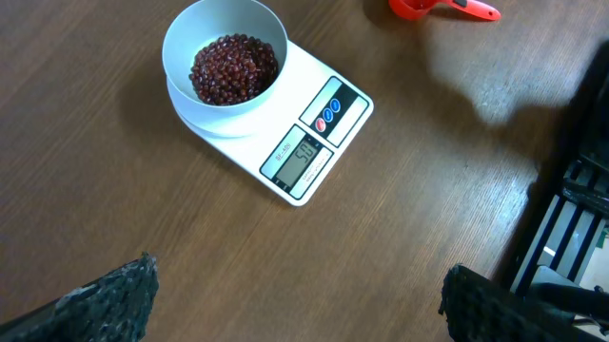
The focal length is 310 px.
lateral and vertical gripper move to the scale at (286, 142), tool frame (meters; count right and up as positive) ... [-0.020, -0.049]
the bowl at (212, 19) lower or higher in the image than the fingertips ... higher
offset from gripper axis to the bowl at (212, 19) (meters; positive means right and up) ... [-0.097, 0.074]
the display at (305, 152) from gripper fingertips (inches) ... 10.0
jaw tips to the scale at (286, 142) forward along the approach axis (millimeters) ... 252
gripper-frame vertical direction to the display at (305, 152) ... down
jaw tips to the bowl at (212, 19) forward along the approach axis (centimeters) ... 28.9
